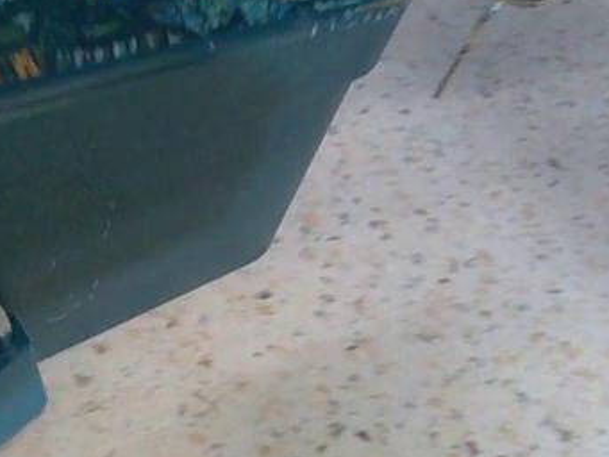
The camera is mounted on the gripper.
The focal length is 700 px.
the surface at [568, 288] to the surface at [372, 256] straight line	5.5 centimetres
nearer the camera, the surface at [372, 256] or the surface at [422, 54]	The surface at [372, 256]
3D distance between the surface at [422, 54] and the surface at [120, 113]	16.1 centimetres
